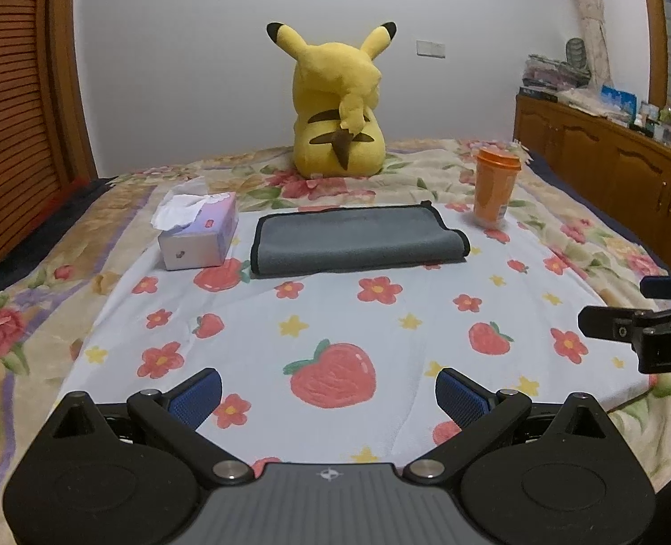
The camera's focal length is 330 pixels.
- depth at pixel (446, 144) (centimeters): 106
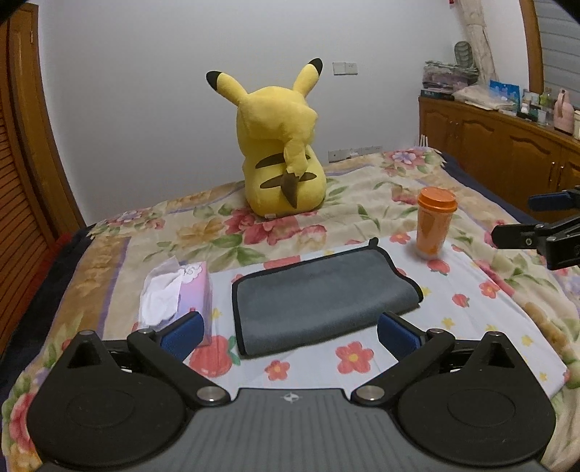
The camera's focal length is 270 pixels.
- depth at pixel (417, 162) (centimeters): 98
